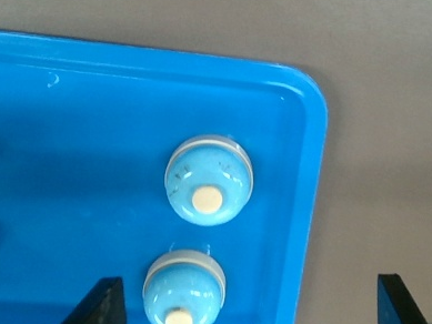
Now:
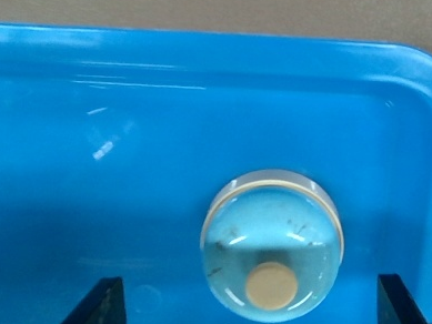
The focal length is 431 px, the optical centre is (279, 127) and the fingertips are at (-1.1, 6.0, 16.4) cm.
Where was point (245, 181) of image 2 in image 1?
[194, 140]
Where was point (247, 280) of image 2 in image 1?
[193, 195]
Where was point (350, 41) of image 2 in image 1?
[255, 62]
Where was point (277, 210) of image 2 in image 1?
[212, 156]
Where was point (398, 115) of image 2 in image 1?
[287, 105]
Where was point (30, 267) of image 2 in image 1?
[46, 192]
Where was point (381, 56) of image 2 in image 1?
[273, 71]
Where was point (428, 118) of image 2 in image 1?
[301, 108]
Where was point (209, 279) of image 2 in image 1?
[169, 197]
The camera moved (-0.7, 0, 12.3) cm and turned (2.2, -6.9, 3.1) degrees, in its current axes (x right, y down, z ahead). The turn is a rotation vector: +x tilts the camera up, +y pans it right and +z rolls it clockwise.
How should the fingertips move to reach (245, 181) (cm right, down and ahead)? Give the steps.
In image 1: (194, 140)
Lens distortion: small
Without the rotation = (194, 140) rotated by (-2.2, 6.9, -3.1) degrees = (248, 159)
Disparity in y = 159 − 181 = -22 px
Pixels from centre = 159 − 127 = 32 px
Depth = (focal length × move down − pixels from centre × move ahead) / disparity = (431 × 0 − 32 × 12.3) / (-22) = (0 − 393.6) / (-22) = -393.6 / (-22) = 17.9 cm
Right of the camera = (x − centre x) × depth / focal length = (245 − 279) × 17.9 / 431 = -1.4 cm
Down from the camera = (y − centre y) × depth / focal length = (181 − 127) × 17.9 / 431 = 2.2 cm
Offset = (right, down, depth) − fingertips = (-1.4, 2.2, 17.9) − (-1.1, 6.0, 16.4) = (-0.3, -3.8, 1.5) cm
Between the fingers? no
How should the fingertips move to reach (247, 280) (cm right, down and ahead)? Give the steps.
In image 1: (193, 195)
Lens distortion: small
Without the rotation = (193, 195) rotated by (-2.2, 6.9, -3.1) degrees = (250, 214)
Disparity in y = 214 − 280 = -66 px
Pixels from centre = 214 − 127 = 87 px
Depth = (focal length × move down − pixels from centre × move ahead) / disparity = (431 × 0 − 87 × 12.3) / (-66) = (0 − 1070.1) / (-66) = -1070.1 / (-66) = 16.2 cm
Right of the camera = (x − centre x) × depth / focal length = (247 − 279) × 16.2 / 431 = -1.2 cm
Down from the camera = (y − centre y) × depth / focal length = (280 − 127) × 16.2 / 431 = 5.8 cm
Offset = (right, down, depth) − fingertips = (-1.2, 5.8, 16.2) − (-1.1, 6.0, 16.4) = (-0.1, -0.2, -0.2) cm
Between the fingers? yes
